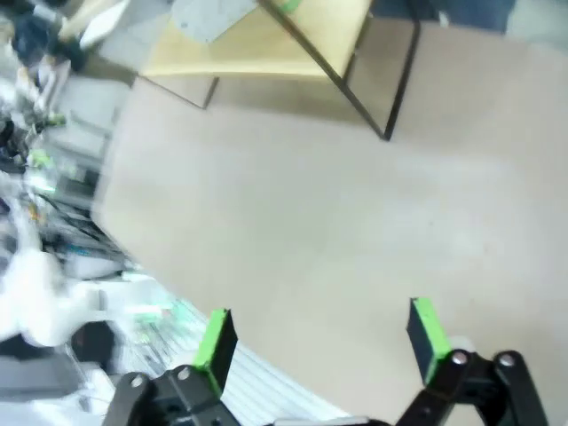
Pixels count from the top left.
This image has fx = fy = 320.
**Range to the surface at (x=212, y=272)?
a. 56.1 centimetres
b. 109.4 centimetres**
a.

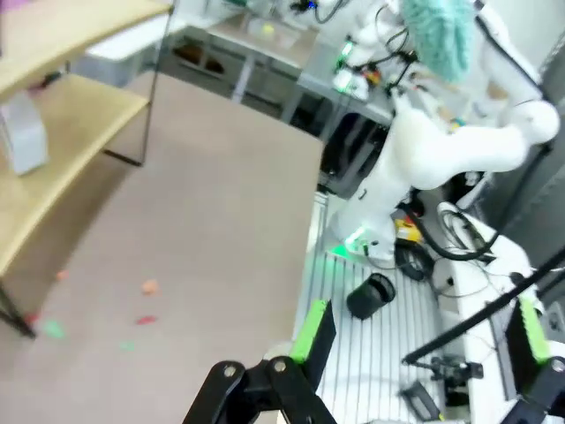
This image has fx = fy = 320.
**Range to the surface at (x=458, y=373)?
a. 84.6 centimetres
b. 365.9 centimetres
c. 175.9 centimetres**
a.

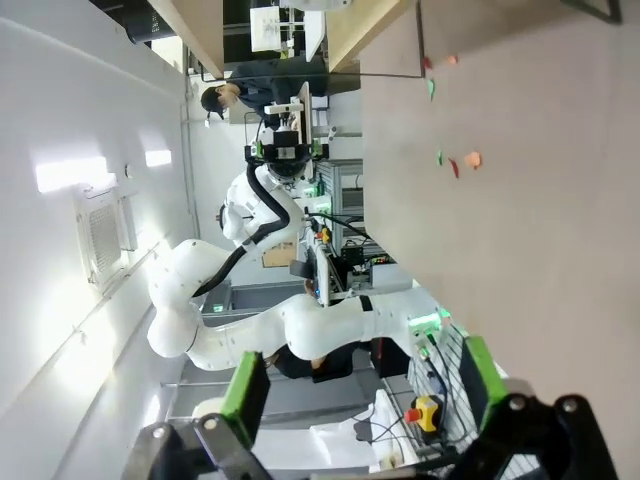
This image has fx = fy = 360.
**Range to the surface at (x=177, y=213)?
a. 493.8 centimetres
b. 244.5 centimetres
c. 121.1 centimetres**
a.

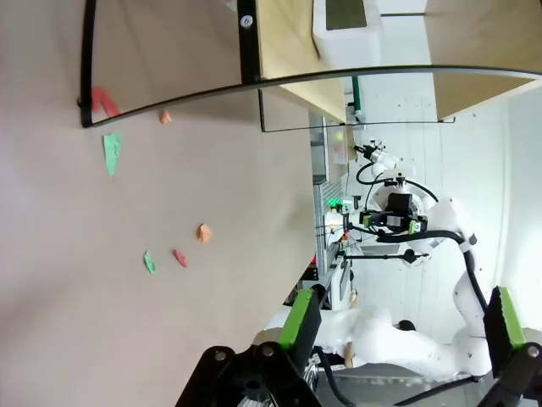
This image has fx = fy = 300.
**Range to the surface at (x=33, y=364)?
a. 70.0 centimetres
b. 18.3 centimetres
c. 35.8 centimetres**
b.

